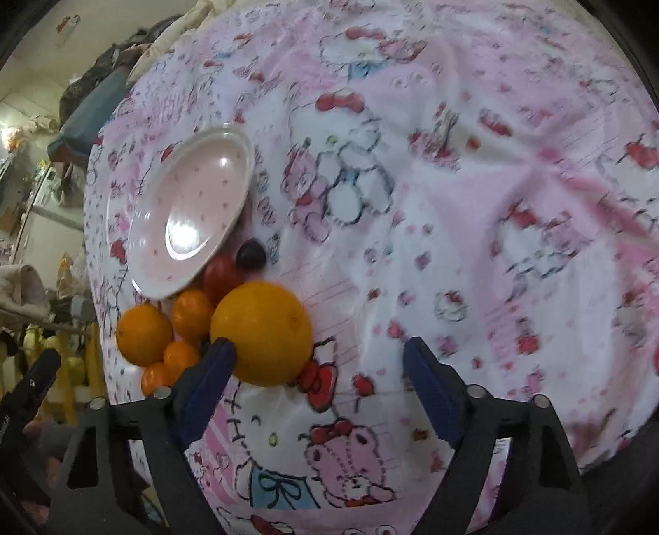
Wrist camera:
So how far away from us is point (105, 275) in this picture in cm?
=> 26.1 centimetres
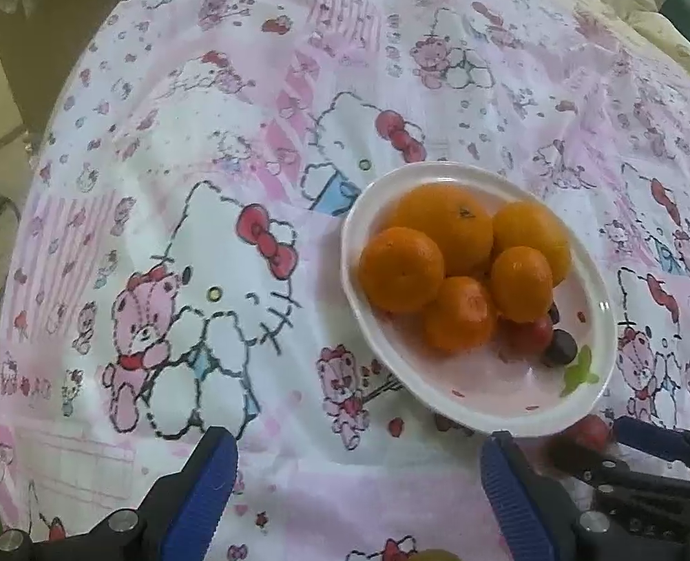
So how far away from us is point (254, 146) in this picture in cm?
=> 26.7 centimetres
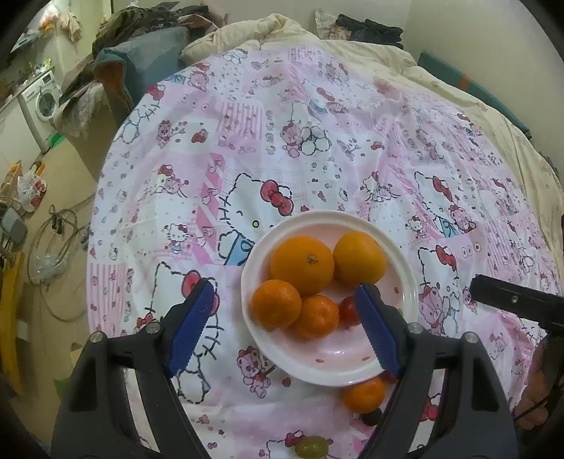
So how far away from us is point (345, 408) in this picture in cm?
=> 15.7 centimetres
